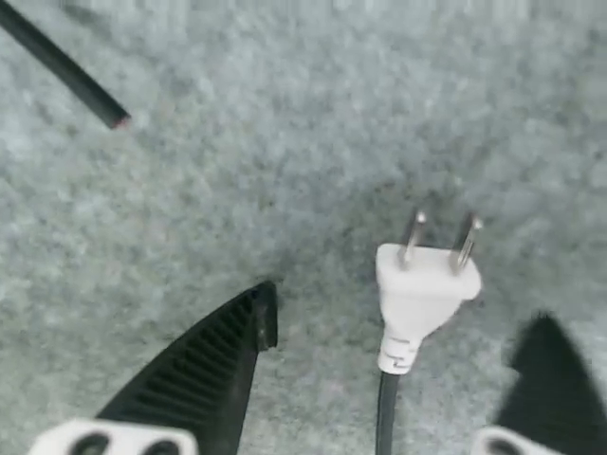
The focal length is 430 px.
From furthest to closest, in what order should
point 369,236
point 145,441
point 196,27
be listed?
point 369,236
point 196,27
point 145,441

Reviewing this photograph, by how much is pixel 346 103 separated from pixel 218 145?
0.033 meters

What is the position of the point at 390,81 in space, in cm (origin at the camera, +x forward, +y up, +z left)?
(9.9, 3.4, -1.8)

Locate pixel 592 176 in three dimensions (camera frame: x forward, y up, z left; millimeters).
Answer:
(107, 13, -70)

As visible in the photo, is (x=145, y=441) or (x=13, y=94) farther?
(x=13, y=94)

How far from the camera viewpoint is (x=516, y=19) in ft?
0.305

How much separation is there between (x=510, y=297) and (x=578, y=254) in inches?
0.82

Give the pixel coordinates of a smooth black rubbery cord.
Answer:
(388, 417)

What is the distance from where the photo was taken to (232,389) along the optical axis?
93 mm

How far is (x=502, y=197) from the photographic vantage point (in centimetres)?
11.0

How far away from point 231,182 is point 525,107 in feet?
0.241

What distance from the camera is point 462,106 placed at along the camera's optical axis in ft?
0.332

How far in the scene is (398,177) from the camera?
0.358 feet

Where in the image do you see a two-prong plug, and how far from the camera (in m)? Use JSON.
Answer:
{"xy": [426, 285], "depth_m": 0.109}

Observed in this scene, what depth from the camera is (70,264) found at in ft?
0.405

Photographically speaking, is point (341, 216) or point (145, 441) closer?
point (145, 441)

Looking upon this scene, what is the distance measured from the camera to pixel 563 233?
0.114 meters

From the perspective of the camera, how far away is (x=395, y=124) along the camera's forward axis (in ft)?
0.339

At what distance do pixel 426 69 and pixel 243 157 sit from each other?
48 mm
